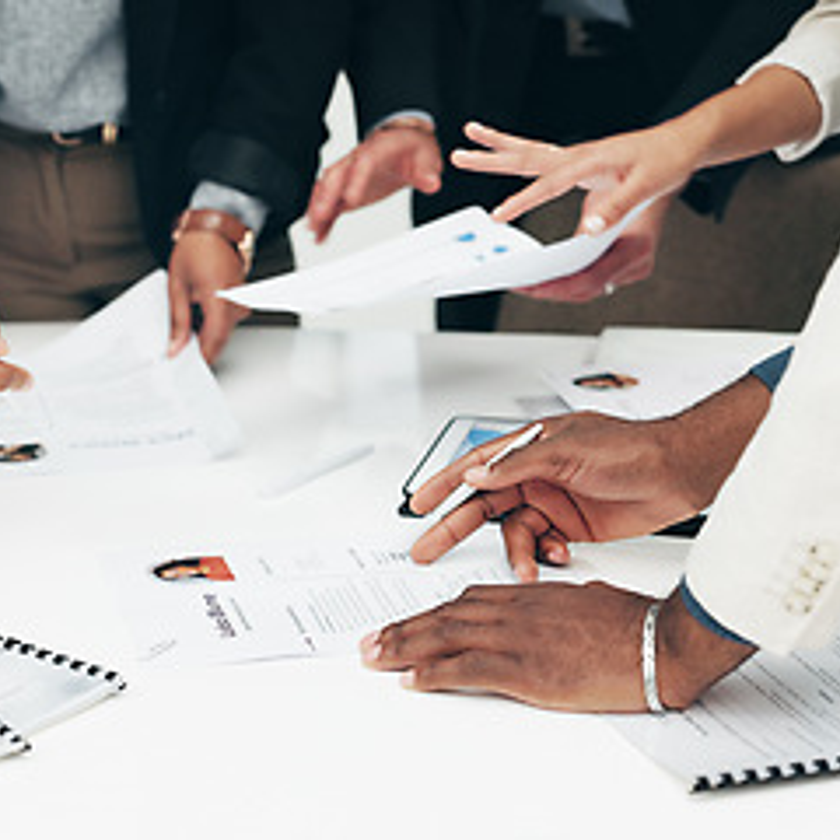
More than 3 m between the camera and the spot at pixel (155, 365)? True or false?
False.

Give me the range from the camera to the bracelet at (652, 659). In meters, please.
About 1.30 m.

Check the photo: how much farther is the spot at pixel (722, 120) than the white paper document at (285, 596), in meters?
That's about 0.28 m.

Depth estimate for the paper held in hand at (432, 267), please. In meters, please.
It's 1.62 m away.

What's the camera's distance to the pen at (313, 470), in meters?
I'd say 1.62 m.

